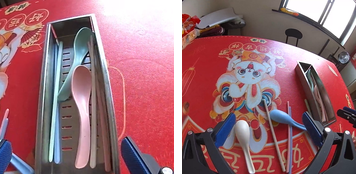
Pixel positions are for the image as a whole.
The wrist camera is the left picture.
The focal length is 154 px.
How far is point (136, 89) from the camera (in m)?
0.222
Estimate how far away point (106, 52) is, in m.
0.268
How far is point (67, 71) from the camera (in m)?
0.268
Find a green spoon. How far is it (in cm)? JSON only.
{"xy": [80, 45], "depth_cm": 26.8}
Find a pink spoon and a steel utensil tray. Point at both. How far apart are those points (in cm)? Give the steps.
Pink spoon: pixel (82, 110), depth ~ 21.1 cm
Steel utensil tray: pixel (42, 90), depth ~ 21.4 cm
Gap in the image plane ~ 6.2 cm
Depth gap = 21.4 - 21.1 = 0.3 cm
Straight-line distance = sqrt(gap in the image plane**2 + depth gap**2) = sqrt(6.2**2 + 0.3**2) = 6.2 cm
